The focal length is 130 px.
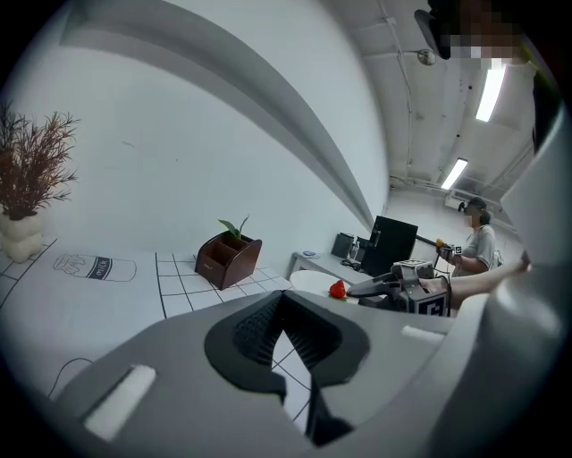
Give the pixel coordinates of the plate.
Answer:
(309,282)

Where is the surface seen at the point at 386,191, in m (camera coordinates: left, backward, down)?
(-2.360, -2.651, -0.846)

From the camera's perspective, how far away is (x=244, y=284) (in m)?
0.341

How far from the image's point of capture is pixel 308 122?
21.57 inches

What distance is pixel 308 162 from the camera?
751mm

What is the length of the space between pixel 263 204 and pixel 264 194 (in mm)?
46

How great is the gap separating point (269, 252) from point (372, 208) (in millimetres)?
1741

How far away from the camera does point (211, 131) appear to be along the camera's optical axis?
0.367 metres

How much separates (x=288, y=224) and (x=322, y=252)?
0.618 m

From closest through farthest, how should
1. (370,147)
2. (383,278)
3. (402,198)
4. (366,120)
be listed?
(383,278) → (366,120) → (370,147) → (402,198)

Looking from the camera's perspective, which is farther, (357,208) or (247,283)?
(357,208)

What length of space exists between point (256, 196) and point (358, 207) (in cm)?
151.2

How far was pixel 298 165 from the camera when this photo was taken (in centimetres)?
70.2

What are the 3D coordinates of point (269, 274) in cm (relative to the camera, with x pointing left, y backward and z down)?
(5.5, -46.3, 16.3)

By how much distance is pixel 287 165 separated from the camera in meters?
0.649

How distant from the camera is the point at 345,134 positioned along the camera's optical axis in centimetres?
73.6

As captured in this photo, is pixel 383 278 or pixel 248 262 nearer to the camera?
pixel 383 278

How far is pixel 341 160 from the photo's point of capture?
793 millimetres
